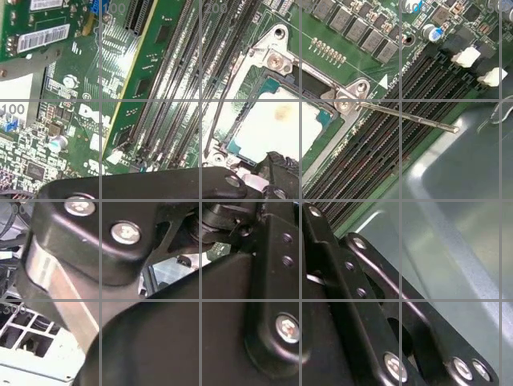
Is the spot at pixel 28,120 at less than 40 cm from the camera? Yes
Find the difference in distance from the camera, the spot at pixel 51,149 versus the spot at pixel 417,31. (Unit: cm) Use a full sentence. The difference in camera distance, the spot at pixel 51,149 minus the spot at pixel 417,31, is 3.7 cm.
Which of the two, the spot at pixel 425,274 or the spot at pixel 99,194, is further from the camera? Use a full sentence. When the spot at pixel 425,274 and the spot at pixel 99,194 are compared by camera distance, the farther is the spot at pixel 425,274.
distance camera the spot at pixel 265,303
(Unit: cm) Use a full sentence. From the viewpoint of this photo, the spot at pixel 265,303 is 6.5 cm away.
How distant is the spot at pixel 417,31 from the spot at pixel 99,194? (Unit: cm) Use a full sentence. A straight line from the spot at pixel 99,194 to the spot at pixel 417,31 would be 17.5 cm long.
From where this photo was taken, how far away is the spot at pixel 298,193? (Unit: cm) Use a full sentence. Seen from the camera, the spot at pixel 298,193 lies at a depth of 14.1 cm.
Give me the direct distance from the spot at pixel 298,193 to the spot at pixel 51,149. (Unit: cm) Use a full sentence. The estimated distance from the spot at pixel 51,149 to the spot at pixel 298,193 is 16.5 cm.
